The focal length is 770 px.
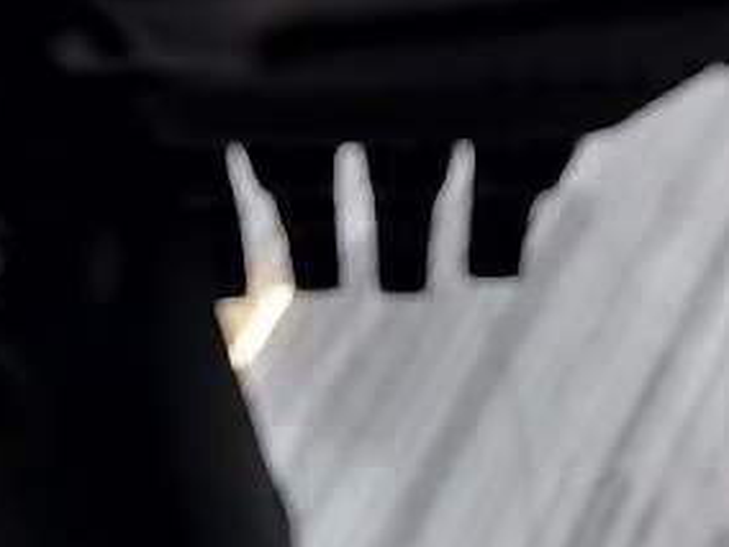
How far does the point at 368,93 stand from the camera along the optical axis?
7.2cm

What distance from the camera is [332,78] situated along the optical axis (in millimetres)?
69

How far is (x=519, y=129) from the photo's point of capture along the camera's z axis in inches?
3.26

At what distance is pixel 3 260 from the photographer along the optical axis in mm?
63

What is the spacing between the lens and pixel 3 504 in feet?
0.214

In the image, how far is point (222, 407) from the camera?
0.081 meters

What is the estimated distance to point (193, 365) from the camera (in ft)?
0.251

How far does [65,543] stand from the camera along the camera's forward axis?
0.068m
